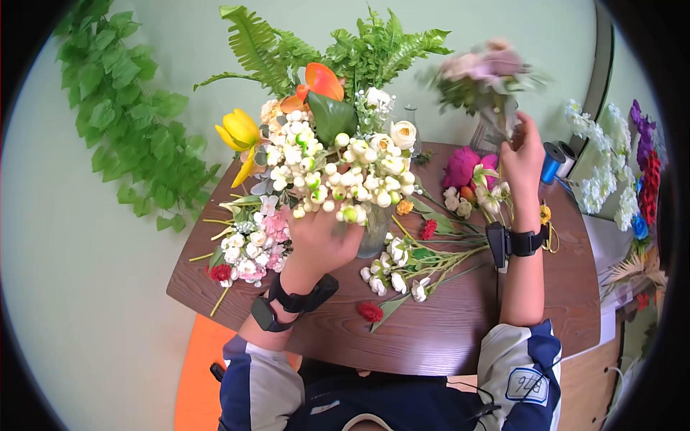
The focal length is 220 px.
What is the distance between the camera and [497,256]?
27.1cm

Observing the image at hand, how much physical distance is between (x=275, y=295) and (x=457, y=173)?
434 millimetres

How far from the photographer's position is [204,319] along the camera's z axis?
2.517 ft

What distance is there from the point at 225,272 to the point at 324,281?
204 mm

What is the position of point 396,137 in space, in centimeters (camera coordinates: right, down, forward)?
(5.0, -6.8, 17.0)

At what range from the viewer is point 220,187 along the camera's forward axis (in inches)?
25.57

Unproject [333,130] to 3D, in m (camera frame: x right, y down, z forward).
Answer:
(-0.002, -0.068, 0.159)

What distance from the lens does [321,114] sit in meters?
0.151

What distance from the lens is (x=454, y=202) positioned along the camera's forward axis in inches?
16.80

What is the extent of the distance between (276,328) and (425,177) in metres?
0.474

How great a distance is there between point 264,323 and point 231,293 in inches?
8.14

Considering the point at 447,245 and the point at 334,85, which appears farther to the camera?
the point at 447,245

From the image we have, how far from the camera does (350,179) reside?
14.8cm

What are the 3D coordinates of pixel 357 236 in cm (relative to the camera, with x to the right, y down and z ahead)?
(2.2, 1.7, 23.4)

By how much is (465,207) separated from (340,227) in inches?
12.66

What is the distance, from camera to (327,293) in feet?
1.025

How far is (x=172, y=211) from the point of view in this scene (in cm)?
62.9

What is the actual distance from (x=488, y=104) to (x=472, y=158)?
22.9 centimetres

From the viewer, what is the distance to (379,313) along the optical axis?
0.335 meters
